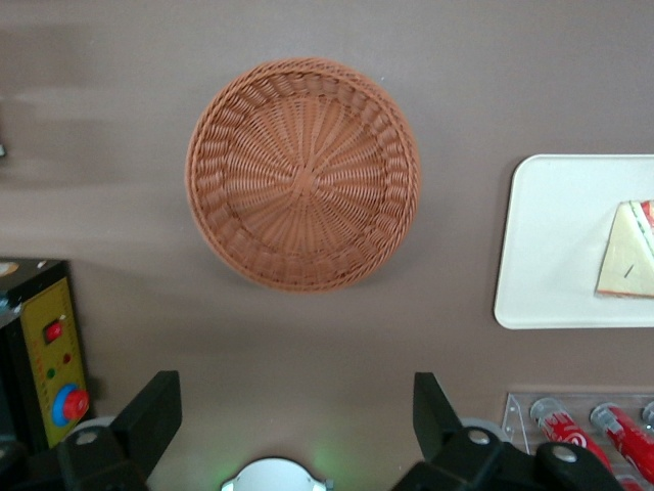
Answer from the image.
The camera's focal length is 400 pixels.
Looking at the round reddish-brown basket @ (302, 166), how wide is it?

Approx. 0.289 meters

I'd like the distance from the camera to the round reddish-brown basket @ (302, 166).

Approx. 0.531 meters

